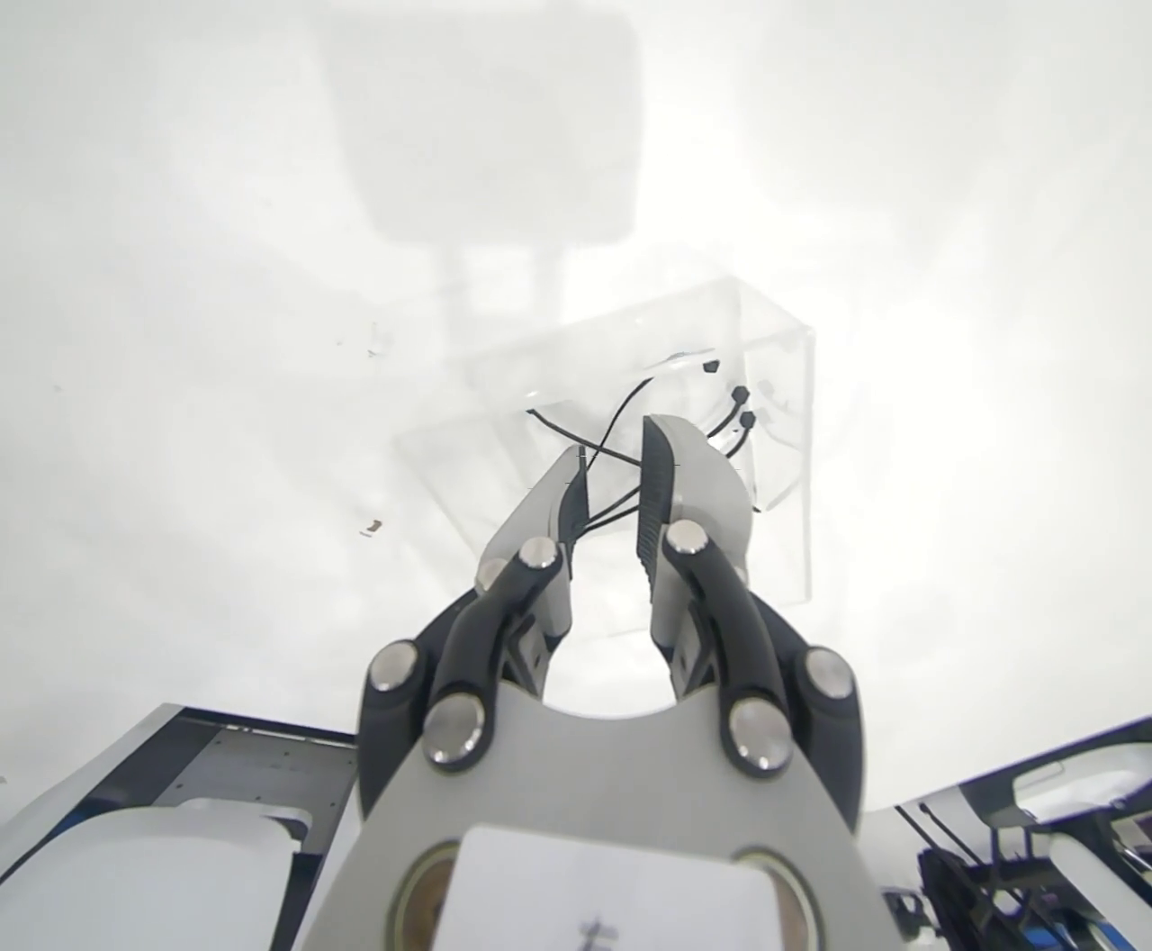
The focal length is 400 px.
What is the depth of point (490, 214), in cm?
10.3
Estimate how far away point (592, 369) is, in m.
0.13
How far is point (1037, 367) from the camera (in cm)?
13.2
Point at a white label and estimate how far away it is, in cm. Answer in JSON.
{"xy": [522, 890], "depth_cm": 4.1}
